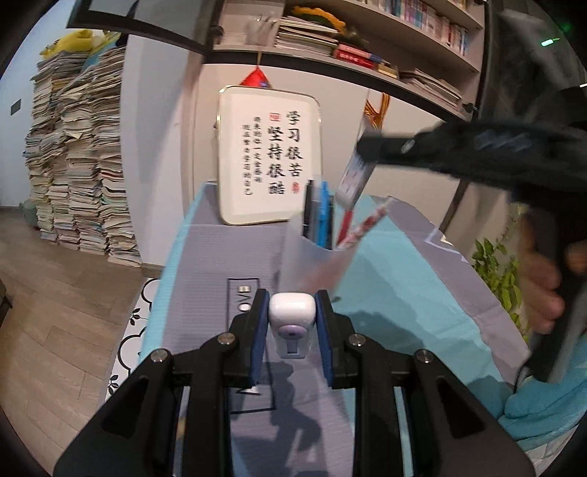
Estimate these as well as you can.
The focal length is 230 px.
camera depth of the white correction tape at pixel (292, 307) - 107 mm
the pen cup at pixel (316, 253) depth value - 198 mm
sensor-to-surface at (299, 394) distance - 164 mm
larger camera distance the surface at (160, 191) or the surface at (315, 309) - the surface at (160, 191)
